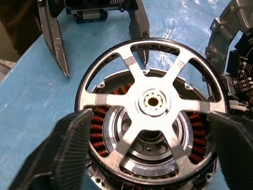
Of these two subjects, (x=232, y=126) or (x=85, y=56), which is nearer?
(x=232, y=126)

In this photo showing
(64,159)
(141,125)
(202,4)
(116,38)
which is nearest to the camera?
(64,159)

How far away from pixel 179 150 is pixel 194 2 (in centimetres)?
25.8

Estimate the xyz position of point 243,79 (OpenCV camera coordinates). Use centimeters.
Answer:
(6.9, -0.9, 11.9)

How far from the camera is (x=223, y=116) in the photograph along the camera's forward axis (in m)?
0.088

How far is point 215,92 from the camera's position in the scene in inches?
4.30

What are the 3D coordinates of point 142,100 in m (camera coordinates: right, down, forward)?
(0.008, 0.003, 0.101)

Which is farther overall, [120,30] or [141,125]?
[120,30]

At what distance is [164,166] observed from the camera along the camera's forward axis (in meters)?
0.111

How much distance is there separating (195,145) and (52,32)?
0.149 metres

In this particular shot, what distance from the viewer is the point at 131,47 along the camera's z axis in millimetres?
112

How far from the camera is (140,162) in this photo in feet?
0.371

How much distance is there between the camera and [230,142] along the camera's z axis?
80 millimetres

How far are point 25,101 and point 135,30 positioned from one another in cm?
12.4

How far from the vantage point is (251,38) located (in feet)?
0.365

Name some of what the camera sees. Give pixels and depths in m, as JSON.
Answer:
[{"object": "housing", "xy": [120, 188], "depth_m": 0.113}]

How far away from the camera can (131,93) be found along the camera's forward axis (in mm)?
101

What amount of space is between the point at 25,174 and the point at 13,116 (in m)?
0.123
